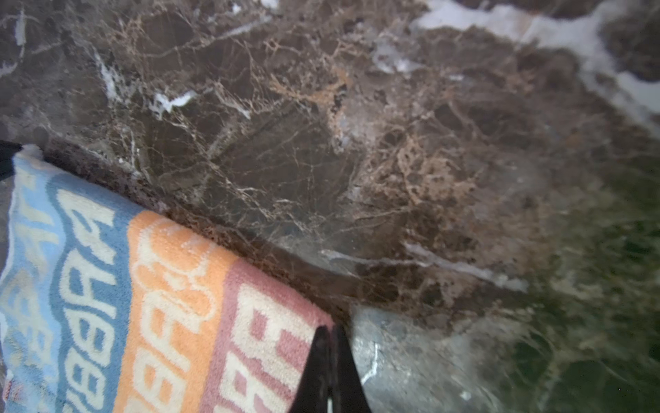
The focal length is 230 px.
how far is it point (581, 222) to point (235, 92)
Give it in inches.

5.9

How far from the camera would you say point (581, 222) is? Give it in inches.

3.2

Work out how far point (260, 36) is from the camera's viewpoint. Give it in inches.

4.1

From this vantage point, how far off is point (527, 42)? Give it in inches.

3.1

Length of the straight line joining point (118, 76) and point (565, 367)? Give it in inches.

9.9

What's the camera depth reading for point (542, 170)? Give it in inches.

3.2

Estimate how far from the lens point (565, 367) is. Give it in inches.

3.5

